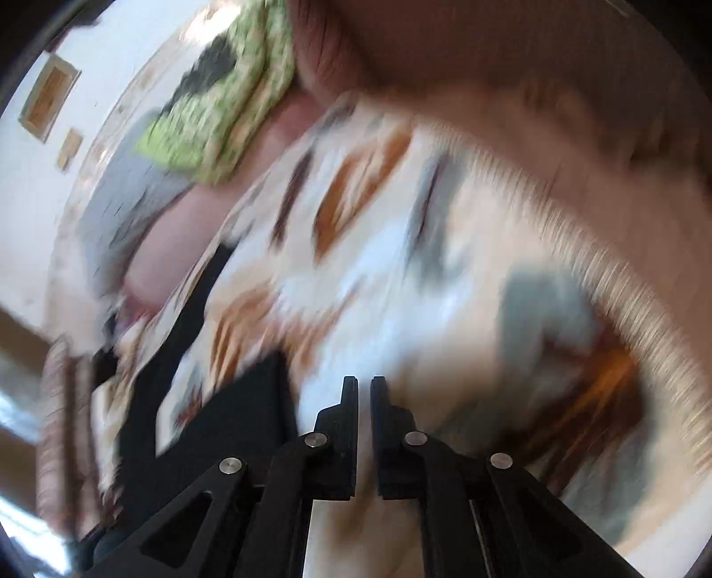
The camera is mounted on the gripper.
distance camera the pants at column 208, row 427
0.205 m, roughly.
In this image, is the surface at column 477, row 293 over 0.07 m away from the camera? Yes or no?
Yes
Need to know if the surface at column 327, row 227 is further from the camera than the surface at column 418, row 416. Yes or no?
Yes
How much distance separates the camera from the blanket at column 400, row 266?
It's 0.163 m away.
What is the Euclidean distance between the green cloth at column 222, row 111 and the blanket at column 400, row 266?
About 0.513 m.
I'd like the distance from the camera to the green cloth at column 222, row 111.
It's about 0.374 m away.
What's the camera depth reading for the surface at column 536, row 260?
It's roughly 0.108 m from the lens.
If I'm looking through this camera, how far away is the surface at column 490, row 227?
Close to 0.133 m.
